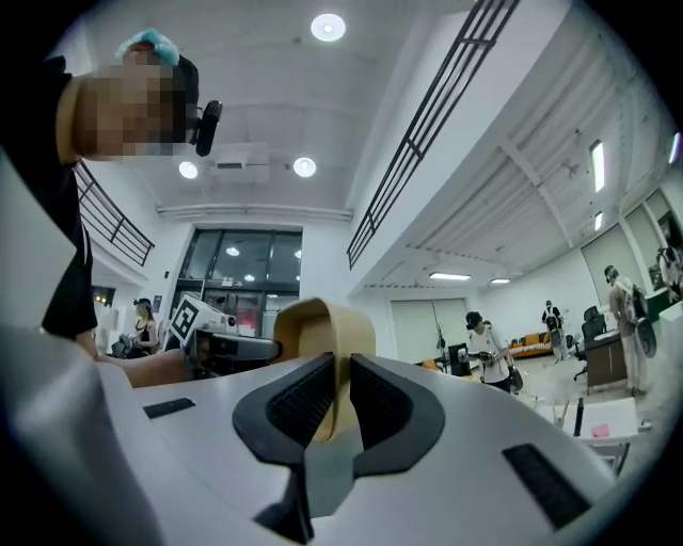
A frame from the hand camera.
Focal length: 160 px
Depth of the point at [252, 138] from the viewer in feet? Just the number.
9.2
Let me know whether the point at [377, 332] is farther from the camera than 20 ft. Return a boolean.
False
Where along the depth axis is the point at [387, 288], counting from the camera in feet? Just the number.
14.3
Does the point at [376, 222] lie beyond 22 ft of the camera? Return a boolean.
False
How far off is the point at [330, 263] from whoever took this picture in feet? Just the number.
14.0
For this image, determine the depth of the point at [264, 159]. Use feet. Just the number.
10.5
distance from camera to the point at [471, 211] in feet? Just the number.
5.7
